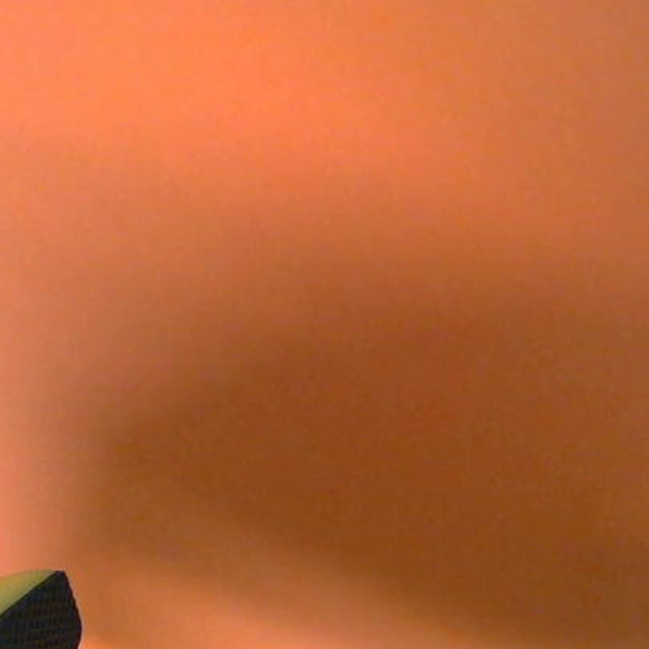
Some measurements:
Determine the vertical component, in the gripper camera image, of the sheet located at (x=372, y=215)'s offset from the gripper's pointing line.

up by 2.0 in

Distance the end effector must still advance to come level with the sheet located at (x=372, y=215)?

~1.0 in

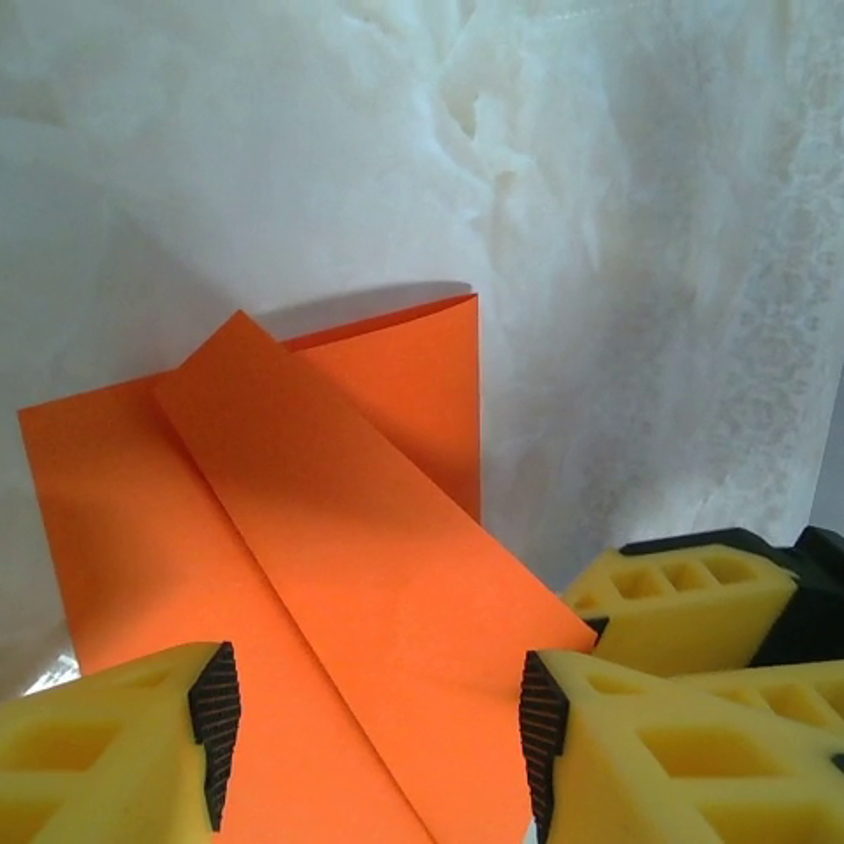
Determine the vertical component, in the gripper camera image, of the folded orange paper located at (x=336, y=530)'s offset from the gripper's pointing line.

up by 0.3 in

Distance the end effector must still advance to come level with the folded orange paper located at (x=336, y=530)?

~1.0 in

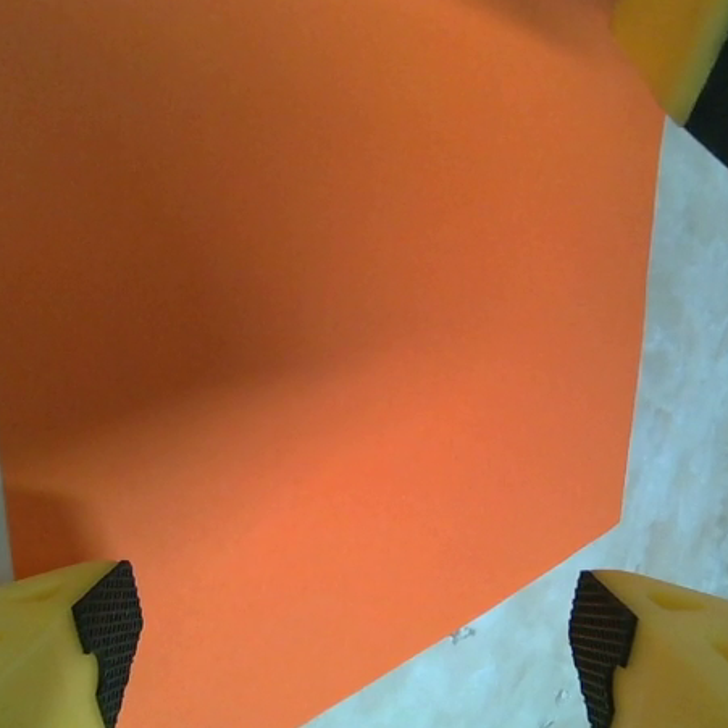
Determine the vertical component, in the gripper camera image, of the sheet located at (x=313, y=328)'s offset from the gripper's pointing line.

up by 1.0 in

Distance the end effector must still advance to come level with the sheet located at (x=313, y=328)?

~1.7 in

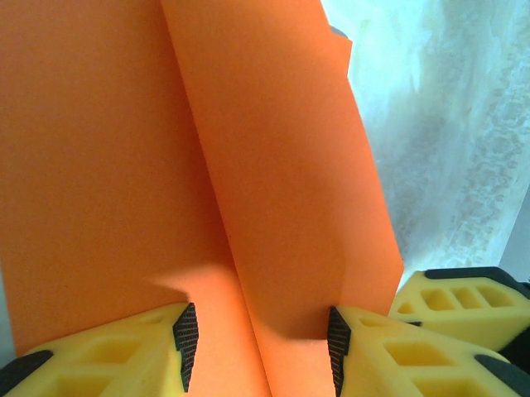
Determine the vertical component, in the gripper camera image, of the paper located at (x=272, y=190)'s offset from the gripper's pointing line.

up by 1.6 in

